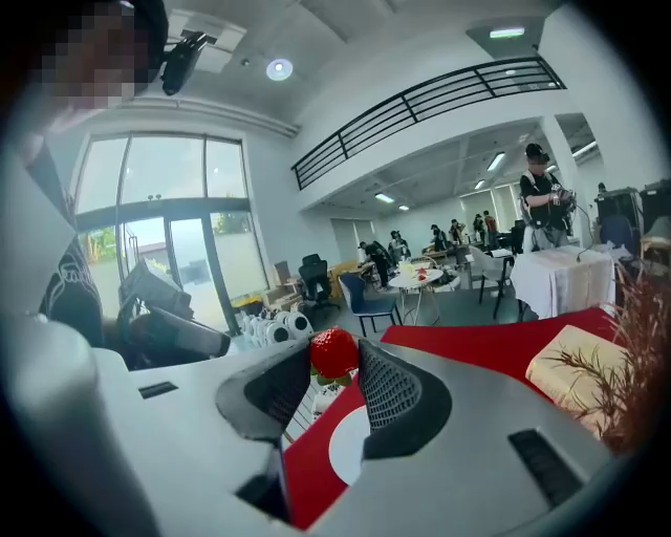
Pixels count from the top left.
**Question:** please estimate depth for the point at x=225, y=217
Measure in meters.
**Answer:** roughly 2.804m

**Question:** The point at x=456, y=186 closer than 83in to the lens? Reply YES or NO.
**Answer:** NO

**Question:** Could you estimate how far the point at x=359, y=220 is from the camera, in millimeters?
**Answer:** roughly 6023mm

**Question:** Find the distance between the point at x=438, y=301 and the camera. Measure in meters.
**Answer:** roughly 2.134m

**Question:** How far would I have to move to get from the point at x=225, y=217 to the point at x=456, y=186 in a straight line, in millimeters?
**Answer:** roughly 6549mm

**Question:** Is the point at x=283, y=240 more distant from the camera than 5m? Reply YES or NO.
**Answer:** NO

